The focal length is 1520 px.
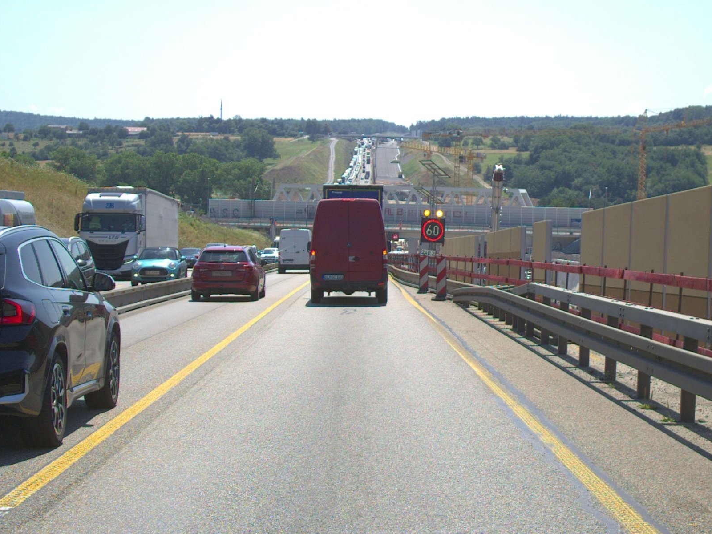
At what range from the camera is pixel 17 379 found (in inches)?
392

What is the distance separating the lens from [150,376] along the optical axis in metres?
17.1

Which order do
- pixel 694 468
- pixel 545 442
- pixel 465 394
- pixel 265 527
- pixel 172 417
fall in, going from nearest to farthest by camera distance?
pixel 265 527 < pixel 694 468 < pixel 545 442 < pixel 172 417 < pixel 465 394

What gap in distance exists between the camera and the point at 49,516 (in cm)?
841

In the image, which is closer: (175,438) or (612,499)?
(612,499)

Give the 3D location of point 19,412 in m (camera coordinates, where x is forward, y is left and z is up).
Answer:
(10.07, 2.21, -0.95)

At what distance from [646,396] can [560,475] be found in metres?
5.45

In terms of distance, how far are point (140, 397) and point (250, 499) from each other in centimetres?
599

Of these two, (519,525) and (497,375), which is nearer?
(519,525)

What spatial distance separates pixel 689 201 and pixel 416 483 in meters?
29.1

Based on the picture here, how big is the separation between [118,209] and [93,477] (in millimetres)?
56763

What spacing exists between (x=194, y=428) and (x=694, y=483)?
4.37 m

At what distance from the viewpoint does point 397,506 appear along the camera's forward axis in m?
8.77

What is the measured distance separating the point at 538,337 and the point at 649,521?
16504 mm

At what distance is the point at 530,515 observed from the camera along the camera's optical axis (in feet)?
28.6

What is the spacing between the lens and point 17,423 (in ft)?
32.9

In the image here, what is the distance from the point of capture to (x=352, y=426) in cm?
1255

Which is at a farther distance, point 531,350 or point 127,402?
point 531,350

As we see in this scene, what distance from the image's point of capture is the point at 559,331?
76.0ft

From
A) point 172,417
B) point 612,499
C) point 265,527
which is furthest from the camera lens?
point 172,417

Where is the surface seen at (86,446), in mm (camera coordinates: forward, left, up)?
(11223, 1980, -1306)

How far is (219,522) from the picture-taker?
834 cm

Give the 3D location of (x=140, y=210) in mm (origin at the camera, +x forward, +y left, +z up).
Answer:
(65748, 9277, 2421)
